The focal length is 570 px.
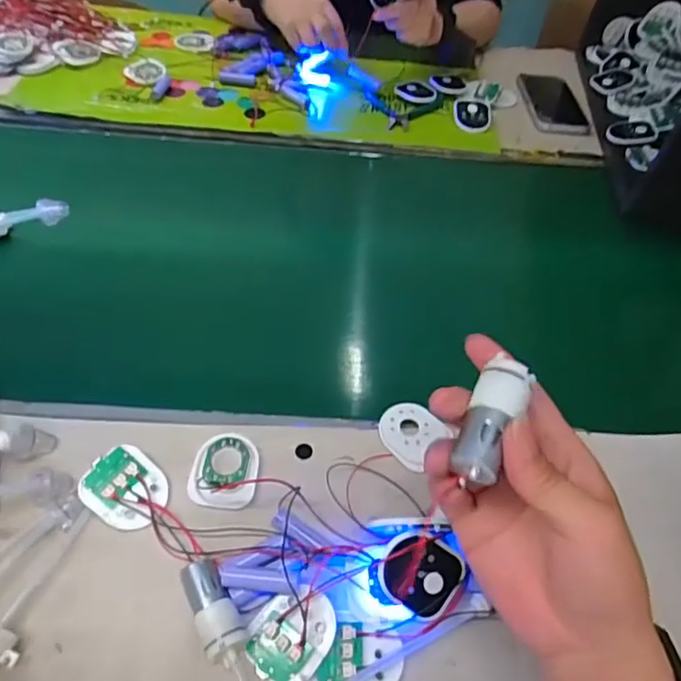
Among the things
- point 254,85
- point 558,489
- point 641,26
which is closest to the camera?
point 558,489

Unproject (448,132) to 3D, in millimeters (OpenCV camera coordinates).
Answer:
(145, -281, 767)

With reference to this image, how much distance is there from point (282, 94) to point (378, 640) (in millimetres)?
697

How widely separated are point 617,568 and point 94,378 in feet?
1.920

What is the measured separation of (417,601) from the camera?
0.370 metres

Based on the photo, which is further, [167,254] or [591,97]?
[591,97]

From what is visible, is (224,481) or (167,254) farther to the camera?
(167,254)

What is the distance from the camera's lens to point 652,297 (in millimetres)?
782

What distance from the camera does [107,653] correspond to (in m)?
0.358

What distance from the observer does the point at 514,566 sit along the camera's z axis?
28.7 centimetres

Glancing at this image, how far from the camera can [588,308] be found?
0.835m

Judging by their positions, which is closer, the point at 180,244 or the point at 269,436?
the point at 269,436

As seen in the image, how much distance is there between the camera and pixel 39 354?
2.084 ft

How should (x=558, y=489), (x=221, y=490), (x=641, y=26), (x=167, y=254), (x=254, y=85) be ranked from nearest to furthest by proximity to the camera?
(x=558, y=489) → (x=221, y=490) → (x=167, y=254) → (x=254, y=85) → (x=641, y=26)

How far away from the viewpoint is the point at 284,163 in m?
0.728

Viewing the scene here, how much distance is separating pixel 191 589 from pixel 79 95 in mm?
673

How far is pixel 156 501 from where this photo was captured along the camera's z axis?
40.8 centimetres

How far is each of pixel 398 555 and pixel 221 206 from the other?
1.686ft

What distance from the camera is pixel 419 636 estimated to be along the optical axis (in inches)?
14.43

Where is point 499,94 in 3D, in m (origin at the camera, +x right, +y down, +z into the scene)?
(0.242, -0.375, 0.867)

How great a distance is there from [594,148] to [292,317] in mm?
481

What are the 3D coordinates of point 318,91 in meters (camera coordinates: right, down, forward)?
(-0.032, -0.366, 0.835)

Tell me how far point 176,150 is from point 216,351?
26.4 cm
